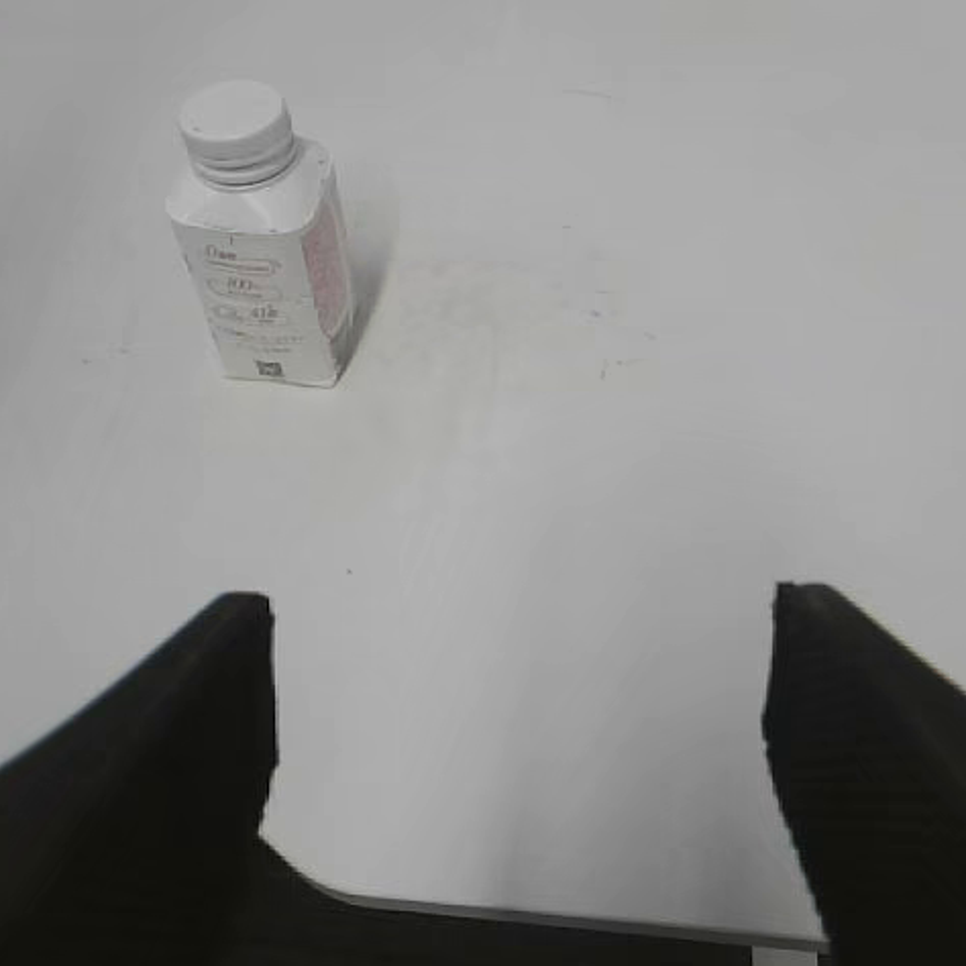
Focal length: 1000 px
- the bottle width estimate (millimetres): 64
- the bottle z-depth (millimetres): 391
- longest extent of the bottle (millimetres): 127
